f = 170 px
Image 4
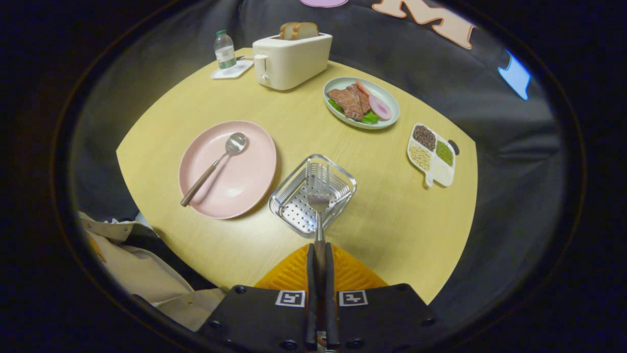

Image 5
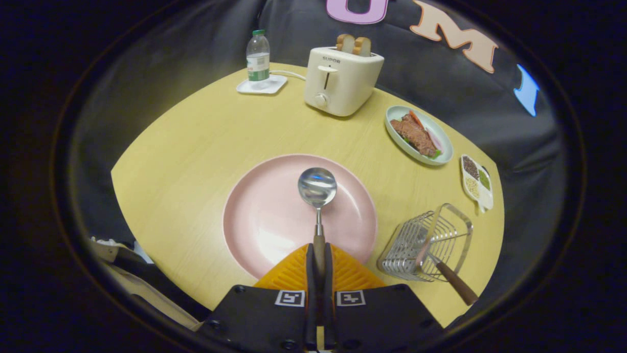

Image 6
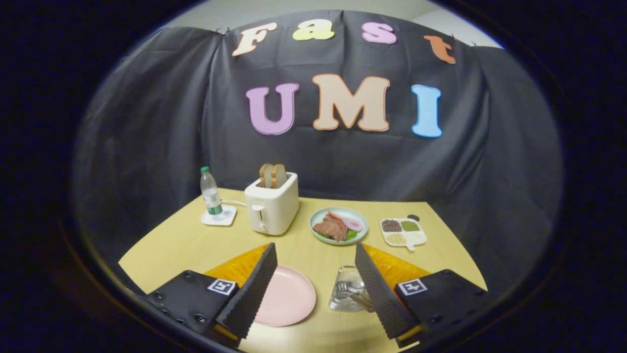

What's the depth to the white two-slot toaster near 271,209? 468mm
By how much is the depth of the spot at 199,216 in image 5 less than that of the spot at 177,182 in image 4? 59mm
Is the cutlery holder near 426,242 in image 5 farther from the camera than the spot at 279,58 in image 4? No
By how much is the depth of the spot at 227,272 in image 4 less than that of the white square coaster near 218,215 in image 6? 344mm
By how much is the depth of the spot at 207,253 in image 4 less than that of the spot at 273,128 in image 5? 92mm
